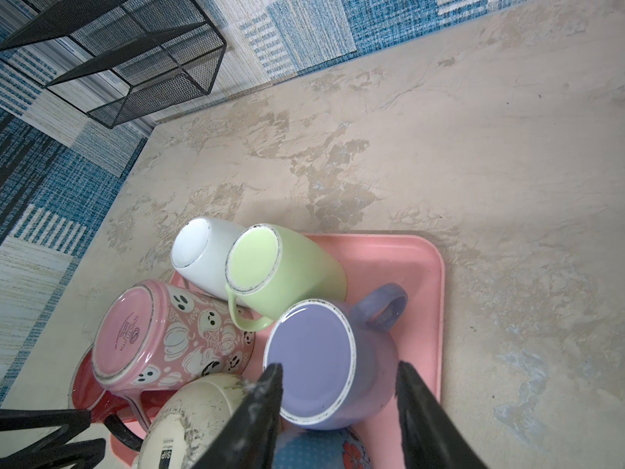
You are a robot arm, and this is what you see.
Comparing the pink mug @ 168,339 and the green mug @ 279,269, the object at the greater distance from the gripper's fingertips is the pink mug.
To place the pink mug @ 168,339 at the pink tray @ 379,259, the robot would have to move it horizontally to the right in the image.
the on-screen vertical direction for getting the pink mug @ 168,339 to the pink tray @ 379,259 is up
